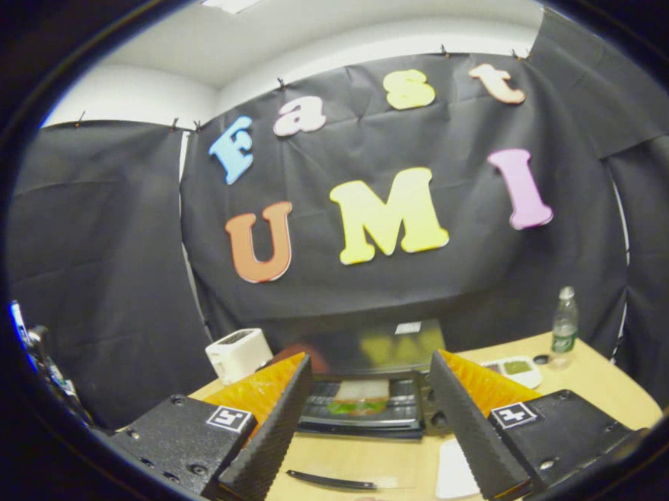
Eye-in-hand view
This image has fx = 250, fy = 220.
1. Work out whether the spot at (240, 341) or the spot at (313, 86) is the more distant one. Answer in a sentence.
The spot at (313, 86) is the farther one.
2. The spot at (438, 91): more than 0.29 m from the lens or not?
Yes.
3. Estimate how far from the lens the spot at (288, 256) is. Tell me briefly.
Somewhere near 0.870 m.
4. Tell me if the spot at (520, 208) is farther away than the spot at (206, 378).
No.
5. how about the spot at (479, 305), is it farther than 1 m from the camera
No.
